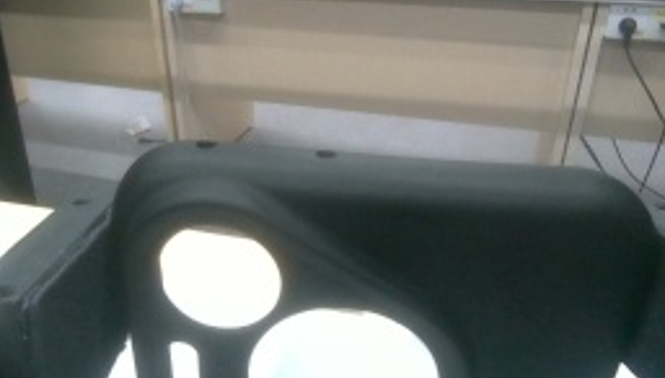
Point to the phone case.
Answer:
(485, 291)

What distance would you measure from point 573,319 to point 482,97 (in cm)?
157.5

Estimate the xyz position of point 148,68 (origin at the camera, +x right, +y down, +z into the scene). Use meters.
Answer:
(-0.574, -0.376, 1.724)

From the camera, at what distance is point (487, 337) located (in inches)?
3.35

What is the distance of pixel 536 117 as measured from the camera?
1587 mm

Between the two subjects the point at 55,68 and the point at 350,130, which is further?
the point at 350,130

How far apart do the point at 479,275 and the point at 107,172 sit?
2061mm

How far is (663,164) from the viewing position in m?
1.532

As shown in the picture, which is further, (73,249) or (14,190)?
(14,190)

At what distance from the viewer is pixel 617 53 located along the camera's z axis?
4.651 feet

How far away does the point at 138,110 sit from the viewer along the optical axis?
2452mm

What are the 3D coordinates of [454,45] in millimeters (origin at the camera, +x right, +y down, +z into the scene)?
(325, -386, 1514)

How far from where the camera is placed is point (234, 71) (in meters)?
1.678

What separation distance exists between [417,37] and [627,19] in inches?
19.78

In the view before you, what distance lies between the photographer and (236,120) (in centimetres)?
212.3

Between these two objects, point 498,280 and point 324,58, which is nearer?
point 498,280

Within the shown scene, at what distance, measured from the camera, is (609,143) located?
1700mm

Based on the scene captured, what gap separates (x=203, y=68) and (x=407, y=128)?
2.987ft
